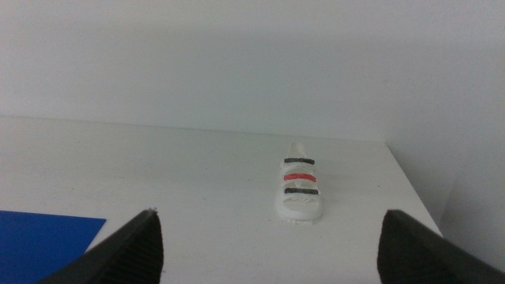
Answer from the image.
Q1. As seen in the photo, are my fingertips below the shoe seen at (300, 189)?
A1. Yes.

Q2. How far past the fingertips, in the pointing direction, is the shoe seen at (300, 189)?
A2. That'd be 0.276 meters.

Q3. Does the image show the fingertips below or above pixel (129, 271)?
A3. In the image, the fingertips are above pixel (129, 271).

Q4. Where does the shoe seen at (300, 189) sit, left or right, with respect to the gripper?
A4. Hmm, right.

